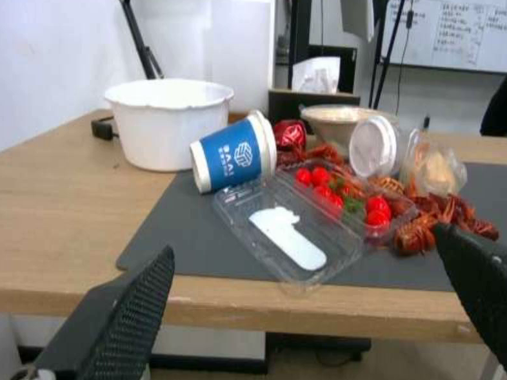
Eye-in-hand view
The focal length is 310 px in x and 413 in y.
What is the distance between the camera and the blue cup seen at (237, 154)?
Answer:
44.6 cm
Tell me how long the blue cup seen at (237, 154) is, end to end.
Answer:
12.0 cm
